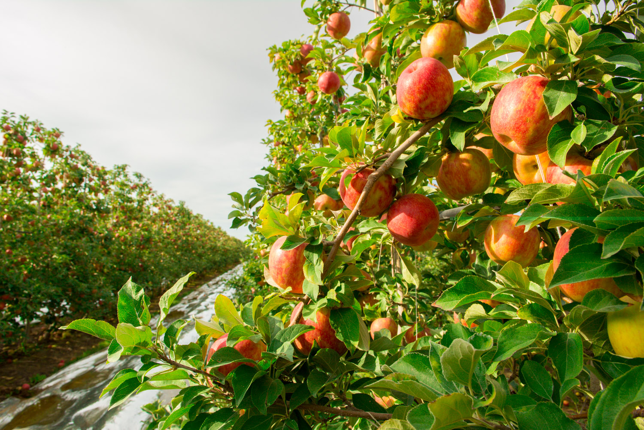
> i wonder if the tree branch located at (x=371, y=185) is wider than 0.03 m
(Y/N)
N
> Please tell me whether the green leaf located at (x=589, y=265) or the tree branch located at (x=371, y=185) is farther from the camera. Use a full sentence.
Given the green leaf located at (x=589, y=265) and the tree branch located at (x=371, y=185), the farther one from the lens is the tree branch.
